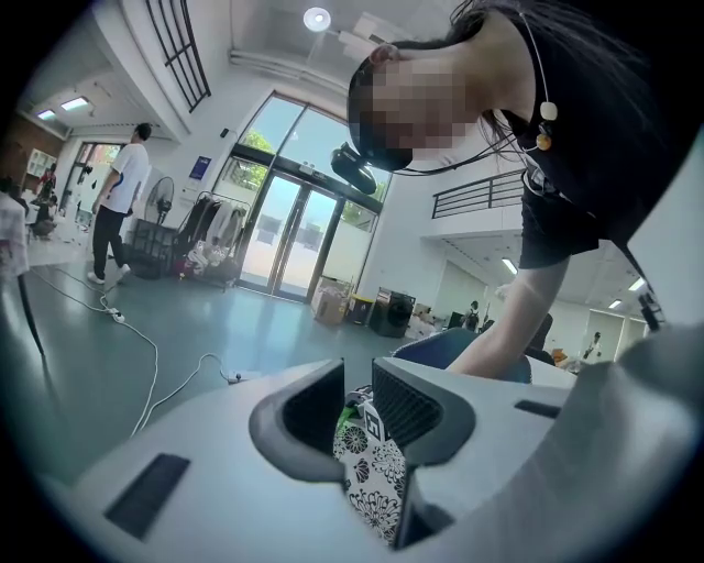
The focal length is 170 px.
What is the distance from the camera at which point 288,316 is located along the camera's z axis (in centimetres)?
232.1

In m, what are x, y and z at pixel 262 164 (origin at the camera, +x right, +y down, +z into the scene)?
(-1.742, -2.193, 2.540)

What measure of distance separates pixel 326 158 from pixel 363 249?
213.3 centimetres

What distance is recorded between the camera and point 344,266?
11.468ft

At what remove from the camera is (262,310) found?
2.145 meters

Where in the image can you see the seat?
(369, 472)

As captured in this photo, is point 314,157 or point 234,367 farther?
point 314,157

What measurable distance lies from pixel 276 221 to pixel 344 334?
2388 mm

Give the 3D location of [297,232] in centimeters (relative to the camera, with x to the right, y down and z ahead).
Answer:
(-109.7, -91.6, 305.8)

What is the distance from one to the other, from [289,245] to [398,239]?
7.654ft

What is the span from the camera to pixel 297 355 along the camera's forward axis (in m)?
1.402

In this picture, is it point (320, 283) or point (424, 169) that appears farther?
point (424, 169)

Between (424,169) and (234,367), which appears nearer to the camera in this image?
(234,367)

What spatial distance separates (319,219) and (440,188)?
10.731 feet

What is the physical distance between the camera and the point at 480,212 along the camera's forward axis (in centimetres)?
254.4

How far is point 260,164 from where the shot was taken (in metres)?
2.533

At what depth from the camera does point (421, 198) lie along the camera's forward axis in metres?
3.723

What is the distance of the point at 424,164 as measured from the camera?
361.5 centimetres
